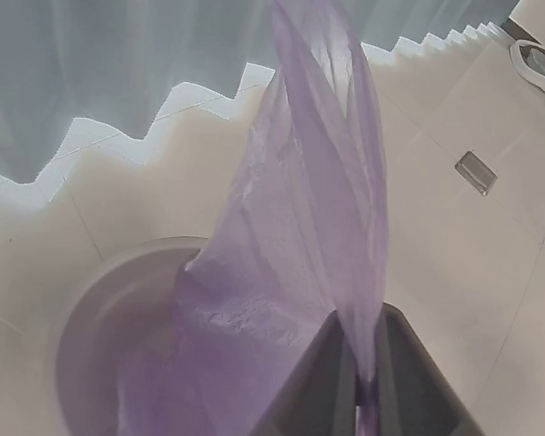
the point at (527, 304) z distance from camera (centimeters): 61.9
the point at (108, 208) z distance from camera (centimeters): 55.8
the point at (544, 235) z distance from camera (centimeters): 73.0
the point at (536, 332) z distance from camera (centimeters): 59.1
